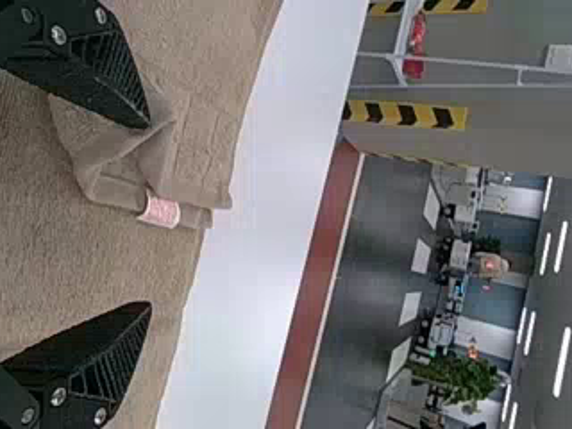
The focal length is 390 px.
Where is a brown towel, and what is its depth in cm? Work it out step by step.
Position in the image: (108, 156)
Edge pixels: (84, 193), (172, 132)
Apparent size = √((172 - 84)² + (193 - 132)²) = 107 px
Physical size ≈ 5.7 cm
Depth = focal length × physical size / apparent size = 390 × 5.7 / 107 = 20.8 cm
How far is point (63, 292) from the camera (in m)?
0.205
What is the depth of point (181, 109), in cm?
24.3
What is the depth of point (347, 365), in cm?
412.4
